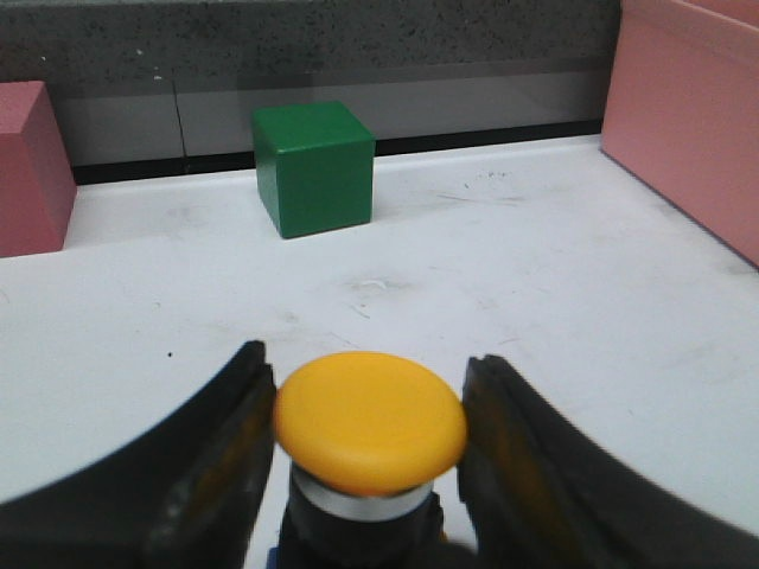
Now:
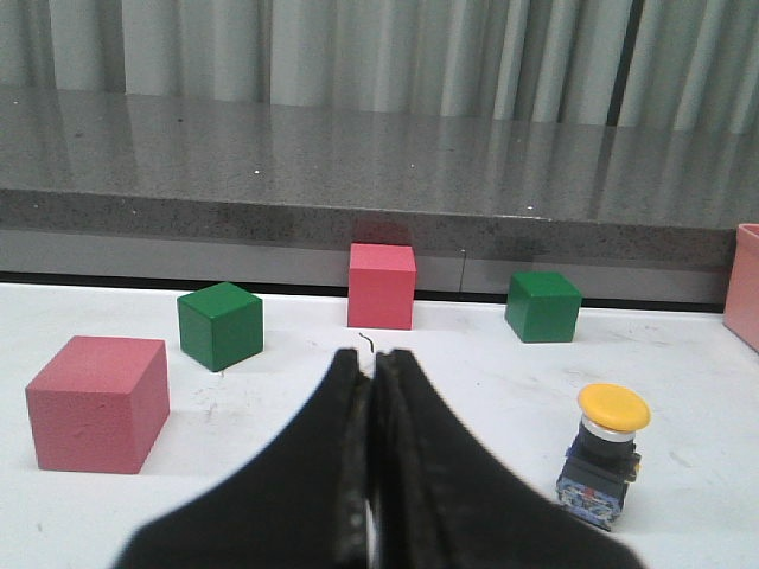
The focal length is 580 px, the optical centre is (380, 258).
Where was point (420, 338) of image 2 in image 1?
[75, 266]
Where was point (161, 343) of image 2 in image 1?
out of view
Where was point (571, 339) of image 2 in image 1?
[368, 218]
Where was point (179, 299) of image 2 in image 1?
out of view
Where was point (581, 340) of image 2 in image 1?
[386, 217]
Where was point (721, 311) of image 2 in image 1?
[598, 130]
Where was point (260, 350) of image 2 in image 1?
out of view
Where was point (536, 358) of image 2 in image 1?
[302, 268]
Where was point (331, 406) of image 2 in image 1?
on the gripper
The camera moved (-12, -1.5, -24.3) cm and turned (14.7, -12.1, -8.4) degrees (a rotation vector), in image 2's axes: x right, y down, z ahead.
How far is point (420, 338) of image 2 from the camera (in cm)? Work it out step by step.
Match in image 1: (75, 266)
Lens distortion: small
With the camera's turn undone = (75, 266) rotated by (-14.7, 12.1, 8.4) degrees = (203, 377)
Disparity in x = 203 - 420 = -217 px
Pixels from centre = 203 - 380 = -177 px
Depth = (focal length * move right - pixels from centre * move ahead) / disparity = (580 * (-12) - (-177) * (-24.3)) / (-217) = (-6960 - 4301.1) / (-217) = -11261.1 / (-217) = 51.9 cm
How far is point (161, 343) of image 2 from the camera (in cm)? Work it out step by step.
Match in image 1: out of view, so can't triangulate
Estimated depth: about 38.1 cm
